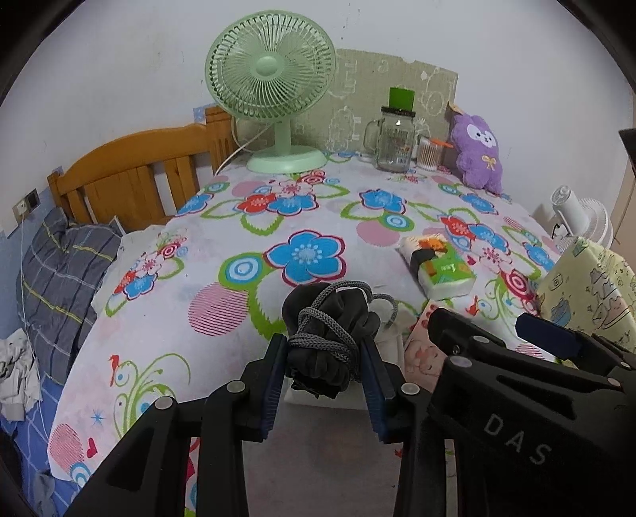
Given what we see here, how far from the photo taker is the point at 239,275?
0.229 m

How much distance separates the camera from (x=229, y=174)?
0.447 meters

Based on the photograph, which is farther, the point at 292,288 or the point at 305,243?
the point at 305,243

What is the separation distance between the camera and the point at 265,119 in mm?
352

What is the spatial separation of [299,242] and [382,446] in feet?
0.705

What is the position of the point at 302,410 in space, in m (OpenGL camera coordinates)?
(-0.012, -0.084, -0.141)

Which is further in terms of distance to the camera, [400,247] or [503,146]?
[503,146]

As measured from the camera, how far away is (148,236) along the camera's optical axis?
43.5 centimetres

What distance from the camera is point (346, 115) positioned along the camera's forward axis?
506mm

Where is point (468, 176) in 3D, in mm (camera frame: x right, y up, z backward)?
(336, 232, -451)

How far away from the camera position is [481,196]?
426 mm

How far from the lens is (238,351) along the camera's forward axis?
6.69 inches

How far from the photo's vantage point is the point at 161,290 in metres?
0.210

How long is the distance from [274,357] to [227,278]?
15.2cm

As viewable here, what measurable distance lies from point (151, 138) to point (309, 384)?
0.748 meters

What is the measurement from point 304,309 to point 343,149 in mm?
570

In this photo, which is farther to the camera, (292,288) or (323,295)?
(292,288)

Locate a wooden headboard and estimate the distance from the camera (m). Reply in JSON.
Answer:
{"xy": [131, 175], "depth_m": 0.549}
